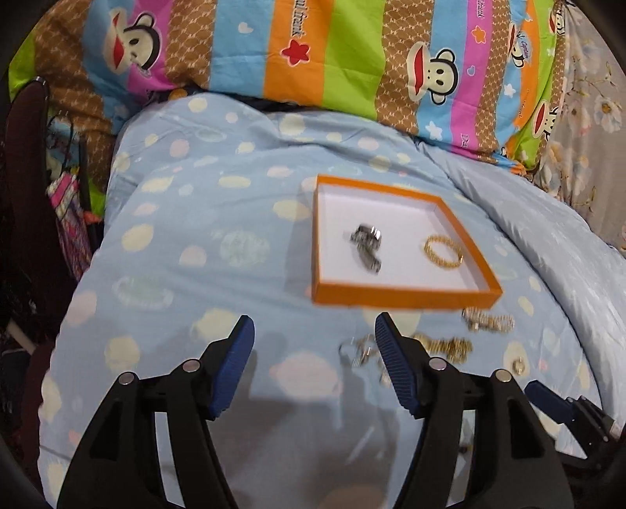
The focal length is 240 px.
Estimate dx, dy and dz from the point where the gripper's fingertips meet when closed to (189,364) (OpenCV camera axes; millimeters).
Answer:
(-44, 5, -59)

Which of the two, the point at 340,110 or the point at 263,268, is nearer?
the point at 263,268

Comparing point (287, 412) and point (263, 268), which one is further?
point (263, 268)

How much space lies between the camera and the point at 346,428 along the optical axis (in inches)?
5.04

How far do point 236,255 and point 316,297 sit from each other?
0.094m

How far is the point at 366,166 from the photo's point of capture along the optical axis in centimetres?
45.5

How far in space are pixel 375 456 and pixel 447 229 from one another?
31.3 centimetres

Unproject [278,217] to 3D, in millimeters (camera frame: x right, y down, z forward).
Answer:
(-42, -45, 288)

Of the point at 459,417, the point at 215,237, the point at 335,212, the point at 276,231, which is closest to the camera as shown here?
the point at 459,417

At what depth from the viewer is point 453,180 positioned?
492mm

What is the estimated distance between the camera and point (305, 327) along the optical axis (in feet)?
0.607

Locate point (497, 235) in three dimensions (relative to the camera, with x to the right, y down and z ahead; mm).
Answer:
(351, -35, 358)

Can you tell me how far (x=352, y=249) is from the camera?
266mm

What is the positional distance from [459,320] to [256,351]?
193mm

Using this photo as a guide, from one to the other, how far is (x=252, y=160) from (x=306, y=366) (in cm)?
35.5

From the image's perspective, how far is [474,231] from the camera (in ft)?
1.146

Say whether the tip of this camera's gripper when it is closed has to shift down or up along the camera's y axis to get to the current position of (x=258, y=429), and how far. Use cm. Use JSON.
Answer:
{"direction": "down", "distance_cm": 7.6}

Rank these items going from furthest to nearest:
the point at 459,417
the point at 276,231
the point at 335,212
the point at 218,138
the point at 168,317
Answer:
1. the point at 218,138
2. the point at 335,212
3. the point at 276,231
4. the point at 168,317
5. the point at 459,417

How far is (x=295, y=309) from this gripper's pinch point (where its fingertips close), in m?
0.069

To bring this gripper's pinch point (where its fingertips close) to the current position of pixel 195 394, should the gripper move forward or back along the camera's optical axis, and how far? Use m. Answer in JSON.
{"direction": "back", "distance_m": 0.069}

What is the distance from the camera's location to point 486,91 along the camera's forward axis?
20.08 inches

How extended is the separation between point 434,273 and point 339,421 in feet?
0.637

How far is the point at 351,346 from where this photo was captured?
0.177 metres

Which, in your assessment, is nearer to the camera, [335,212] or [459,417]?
[459,417]

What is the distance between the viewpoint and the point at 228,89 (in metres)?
0.426

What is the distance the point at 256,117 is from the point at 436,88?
1.636 ft

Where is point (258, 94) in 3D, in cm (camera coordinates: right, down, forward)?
(-12.1, -35.8, 44.4)
